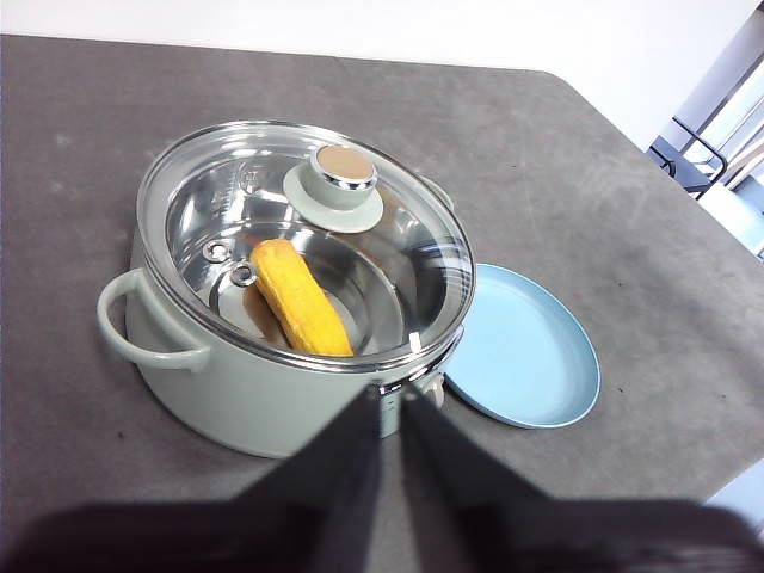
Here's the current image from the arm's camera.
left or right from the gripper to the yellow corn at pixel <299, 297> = left
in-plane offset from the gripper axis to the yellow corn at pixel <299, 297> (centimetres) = left: 7; down: 8
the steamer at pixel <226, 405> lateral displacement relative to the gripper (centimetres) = left: 10
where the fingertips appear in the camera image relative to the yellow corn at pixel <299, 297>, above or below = below
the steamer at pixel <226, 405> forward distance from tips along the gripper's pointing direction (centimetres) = 18
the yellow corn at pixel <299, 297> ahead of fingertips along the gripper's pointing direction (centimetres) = 26
